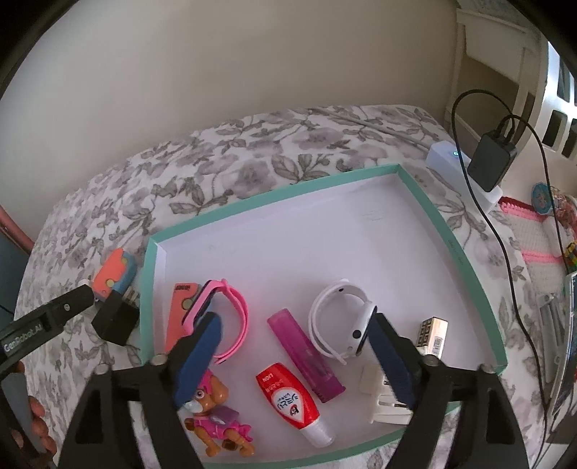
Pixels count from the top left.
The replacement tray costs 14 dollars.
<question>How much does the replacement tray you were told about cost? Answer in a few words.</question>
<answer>14 dollars</answer>
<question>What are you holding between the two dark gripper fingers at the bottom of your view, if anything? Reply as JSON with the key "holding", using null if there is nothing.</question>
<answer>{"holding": null}</answer>
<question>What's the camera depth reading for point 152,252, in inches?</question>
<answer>Close to 8.1 inches.</answer>
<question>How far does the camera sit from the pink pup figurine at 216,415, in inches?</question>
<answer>Looks like 4.7 inches.</answer>
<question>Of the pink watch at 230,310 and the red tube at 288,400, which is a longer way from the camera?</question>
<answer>I'd go with the pink watch.</answer>
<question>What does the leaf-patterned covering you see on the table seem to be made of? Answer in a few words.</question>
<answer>Fabric</answer>
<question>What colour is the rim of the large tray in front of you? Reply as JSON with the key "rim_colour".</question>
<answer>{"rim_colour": "green"}</answer>
